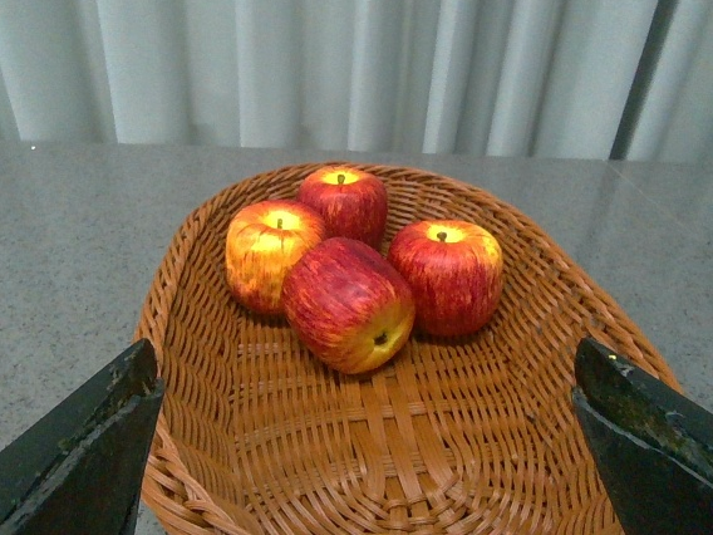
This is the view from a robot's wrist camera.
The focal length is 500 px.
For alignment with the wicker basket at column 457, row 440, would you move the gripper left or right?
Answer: right
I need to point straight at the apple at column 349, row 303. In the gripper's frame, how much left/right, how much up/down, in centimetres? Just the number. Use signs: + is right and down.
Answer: 1.0, 8.5
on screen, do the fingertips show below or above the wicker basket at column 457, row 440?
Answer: above
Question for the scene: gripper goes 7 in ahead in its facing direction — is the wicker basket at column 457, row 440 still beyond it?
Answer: no
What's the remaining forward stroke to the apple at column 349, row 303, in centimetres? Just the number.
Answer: 12.7
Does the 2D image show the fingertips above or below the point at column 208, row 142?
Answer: below
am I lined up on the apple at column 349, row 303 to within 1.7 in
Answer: no
